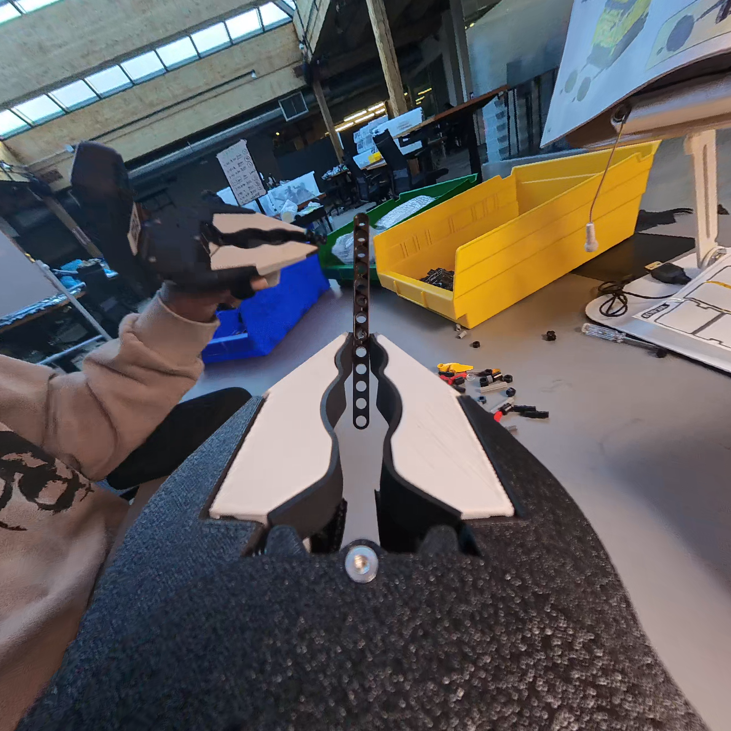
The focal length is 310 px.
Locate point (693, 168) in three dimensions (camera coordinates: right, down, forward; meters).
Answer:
(0.243, -0.145, 0.227)

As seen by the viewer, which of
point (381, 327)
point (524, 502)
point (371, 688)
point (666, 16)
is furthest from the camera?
point (381, 327)

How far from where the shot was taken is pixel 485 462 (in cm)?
7.4

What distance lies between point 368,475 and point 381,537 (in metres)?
0.053

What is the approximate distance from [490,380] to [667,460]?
0.124 m

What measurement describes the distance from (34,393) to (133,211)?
0.224 meters

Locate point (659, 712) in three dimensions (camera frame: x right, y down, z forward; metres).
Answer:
(0.038, 0.045, 0.040)

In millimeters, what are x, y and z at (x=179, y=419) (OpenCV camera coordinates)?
(-244, 71, 403)

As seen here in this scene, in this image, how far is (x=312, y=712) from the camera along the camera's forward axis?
0.123 feet

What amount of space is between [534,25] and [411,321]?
18.765 ft

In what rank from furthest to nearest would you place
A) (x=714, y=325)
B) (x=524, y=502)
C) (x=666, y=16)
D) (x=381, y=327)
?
(x=381, y=327)
(x=714, y=325)
(x=666, y=16)
(x=524, y=502)

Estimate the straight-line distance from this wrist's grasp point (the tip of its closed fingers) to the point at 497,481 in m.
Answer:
0.097

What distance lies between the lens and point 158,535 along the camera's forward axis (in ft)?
0.195

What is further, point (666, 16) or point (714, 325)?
point (714, 325)

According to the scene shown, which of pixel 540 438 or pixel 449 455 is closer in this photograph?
pixel 449 455

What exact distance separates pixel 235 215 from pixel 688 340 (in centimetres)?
40.0

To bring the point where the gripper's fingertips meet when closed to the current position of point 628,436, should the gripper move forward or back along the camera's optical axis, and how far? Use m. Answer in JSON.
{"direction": "forward", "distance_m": 0.049}

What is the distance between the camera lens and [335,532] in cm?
21.8

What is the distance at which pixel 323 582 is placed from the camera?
0.161 ft

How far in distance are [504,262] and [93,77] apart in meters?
7.764

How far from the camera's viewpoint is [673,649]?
12.7cm

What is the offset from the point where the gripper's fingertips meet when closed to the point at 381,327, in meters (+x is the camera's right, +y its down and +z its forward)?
(0.023, -0.042, 0.300)

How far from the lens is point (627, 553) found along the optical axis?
0.156 metres

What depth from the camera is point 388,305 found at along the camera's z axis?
1.654 ft

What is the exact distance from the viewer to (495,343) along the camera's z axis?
0.327 meters

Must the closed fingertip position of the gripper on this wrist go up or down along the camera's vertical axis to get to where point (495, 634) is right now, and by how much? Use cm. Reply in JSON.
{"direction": "down", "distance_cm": 5.3}

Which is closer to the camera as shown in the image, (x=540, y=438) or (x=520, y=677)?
(x=520, y=677)
